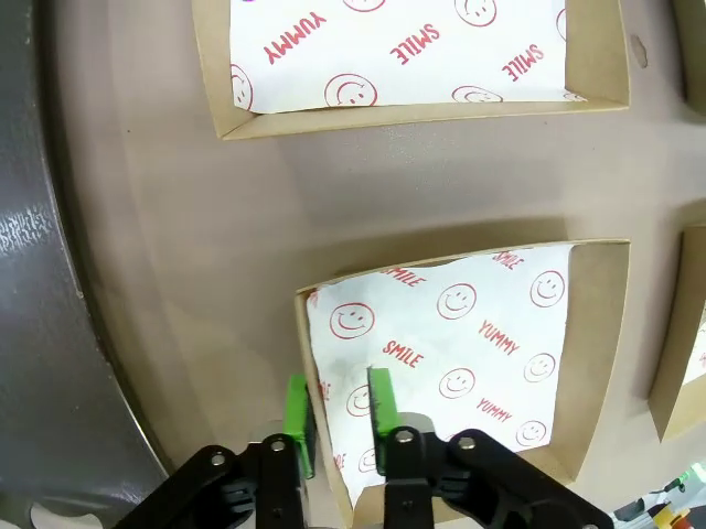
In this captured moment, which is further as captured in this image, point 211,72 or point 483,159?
point 483,159

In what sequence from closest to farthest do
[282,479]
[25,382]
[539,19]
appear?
1. [282,479]
2. [539,19]
3. [25,382]

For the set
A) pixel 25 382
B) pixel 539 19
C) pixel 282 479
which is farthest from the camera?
pixel 25 382

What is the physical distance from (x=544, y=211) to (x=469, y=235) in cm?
3.6

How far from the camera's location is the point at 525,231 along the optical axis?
0.16 metres

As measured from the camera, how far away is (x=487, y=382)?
0.18 meters

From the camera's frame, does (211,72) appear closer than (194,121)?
Yes

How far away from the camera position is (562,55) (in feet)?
0.43

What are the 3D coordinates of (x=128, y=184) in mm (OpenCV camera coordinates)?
(-89, -34, 140)

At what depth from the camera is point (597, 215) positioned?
0.519 feet

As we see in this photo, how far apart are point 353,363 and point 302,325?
0.05m

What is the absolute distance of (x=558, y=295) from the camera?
0.17 metres

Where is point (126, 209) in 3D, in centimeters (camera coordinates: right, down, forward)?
(-9.2, -2.4, 14.3)

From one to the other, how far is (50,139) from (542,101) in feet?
0.66

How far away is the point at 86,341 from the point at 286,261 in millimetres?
105

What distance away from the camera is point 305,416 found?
0.398ft

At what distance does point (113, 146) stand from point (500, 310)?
0.18 metres

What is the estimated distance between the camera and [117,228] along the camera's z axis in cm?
14.5

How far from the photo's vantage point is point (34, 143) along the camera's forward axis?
12.5cm

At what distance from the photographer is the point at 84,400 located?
167 millimetres

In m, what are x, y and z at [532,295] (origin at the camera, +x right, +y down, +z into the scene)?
(0.081, 0.012, 0.168)

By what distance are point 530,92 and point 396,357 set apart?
12.6 centimetres
